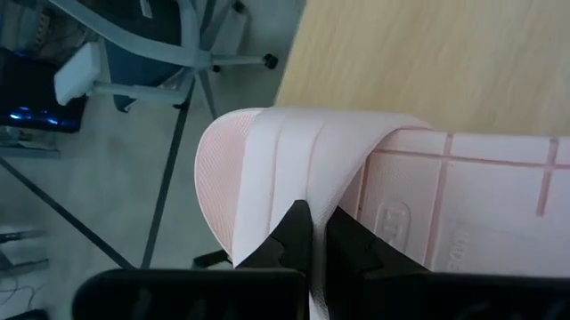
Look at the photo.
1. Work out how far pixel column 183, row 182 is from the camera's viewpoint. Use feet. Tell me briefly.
5.6 feet.
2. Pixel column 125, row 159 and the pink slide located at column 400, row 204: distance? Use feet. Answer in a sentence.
It's about 7.3 feet.
